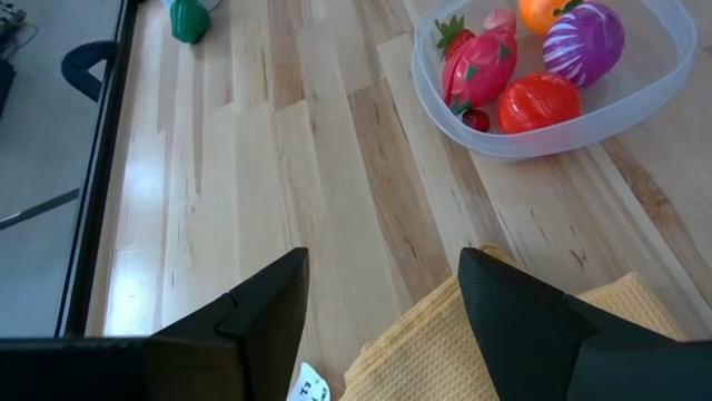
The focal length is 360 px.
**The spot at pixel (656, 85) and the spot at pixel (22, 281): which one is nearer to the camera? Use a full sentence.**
Between the spot at pixel (22, 281) and the spot at pixel (656, 85), the nearer to the camera turns out to be the spot at pixel (656, 85).

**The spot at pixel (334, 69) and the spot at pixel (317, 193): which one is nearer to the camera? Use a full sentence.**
Between the spot at pixel (317, 193) and the spot at pixel (334, 69), the nearer to the camera turns out to be the spot at pixel (317, 193).

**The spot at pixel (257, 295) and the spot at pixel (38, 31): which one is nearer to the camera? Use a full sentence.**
Between the spot at pixel (38, 31) and the spot at pixel (257, 295), the nearer to the camera turns out to be the spot at pixel (257, 295).

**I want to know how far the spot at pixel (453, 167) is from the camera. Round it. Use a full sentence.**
The z-distance from the camera to the spot at pixel (453, 167) is 12 inches.

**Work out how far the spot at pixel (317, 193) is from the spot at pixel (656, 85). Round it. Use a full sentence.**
Between the spot at pixel (317, 193) and the spot at pixel (656, 85), the distance is 10 inches.

